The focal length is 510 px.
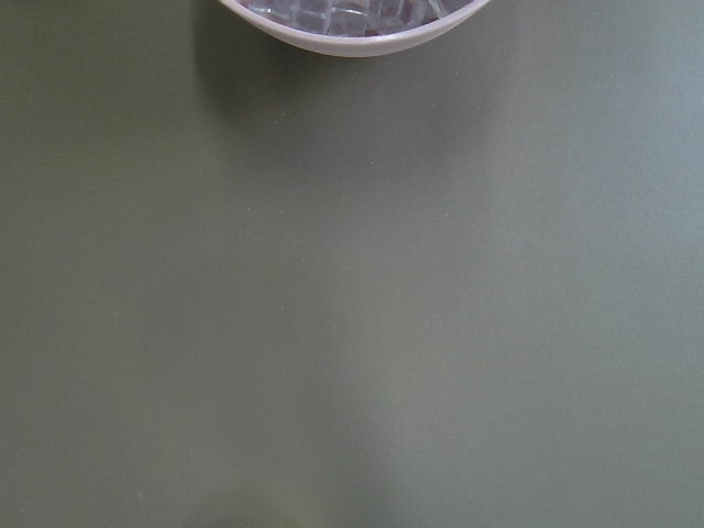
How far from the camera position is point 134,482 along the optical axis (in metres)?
0.338

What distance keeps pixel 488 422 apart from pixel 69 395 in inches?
10.84

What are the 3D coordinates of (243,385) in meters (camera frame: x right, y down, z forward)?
(-0.072, 0.080, 0.332)

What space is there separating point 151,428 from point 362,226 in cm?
19.3

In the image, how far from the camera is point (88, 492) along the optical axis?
13.35 inches

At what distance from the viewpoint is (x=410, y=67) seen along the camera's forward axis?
1.035ft

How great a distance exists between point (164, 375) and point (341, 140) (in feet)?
0.627

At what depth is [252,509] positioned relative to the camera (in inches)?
13.25

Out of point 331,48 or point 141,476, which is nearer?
point 331,48

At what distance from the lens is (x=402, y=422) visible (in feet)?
1.082

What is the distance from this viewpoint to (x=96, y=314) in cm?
33.2

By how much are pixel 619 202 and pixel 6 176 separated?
0.392 m

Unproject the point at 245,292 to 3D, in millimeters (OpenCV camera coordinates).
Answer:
(-69, 19, 328)

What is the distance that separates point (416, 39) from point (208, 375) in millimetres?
237

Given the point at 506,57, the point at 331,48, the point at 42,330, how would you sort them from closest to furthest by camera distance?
the point at 331,48, the point at 506,57, the point at 42,330

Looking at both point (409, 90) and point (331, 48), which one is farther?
point (409, 90)

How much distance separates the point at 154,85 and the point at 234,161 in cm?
7.0

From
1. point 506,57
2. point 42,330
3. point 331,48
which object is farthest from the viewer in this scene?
point 42,330

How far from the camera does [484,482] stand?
330mm

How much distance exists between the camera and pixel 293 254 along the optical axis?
326 mm

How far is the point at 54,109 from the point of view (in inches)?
12.78

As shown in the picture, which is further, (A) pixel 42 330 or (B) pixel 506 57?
(A) pixel 42 330

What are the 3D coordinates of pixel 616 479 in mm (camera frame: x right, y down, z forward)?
(170, 140, 328)
